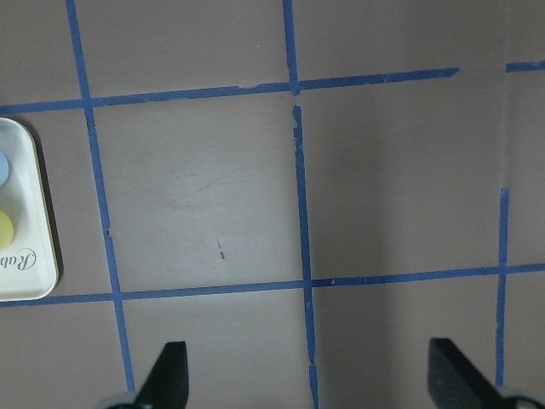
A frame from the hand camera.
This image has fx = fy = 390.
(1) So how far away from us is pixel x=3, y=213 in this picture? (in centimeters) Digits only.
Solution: 47.4
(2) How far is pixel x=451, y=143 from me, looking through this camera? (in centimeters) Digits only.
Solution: 46.0
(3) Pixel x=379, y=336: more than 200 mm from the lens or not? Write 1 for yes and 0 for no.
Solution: 1
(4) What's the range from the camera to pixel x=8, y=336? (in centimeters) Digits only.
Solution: 51.3
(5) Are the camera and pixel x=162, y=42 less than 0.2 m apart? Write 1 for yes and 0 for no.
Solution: 0
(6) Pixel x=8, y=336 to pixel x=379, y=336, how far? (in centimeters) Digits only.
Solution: 48.3
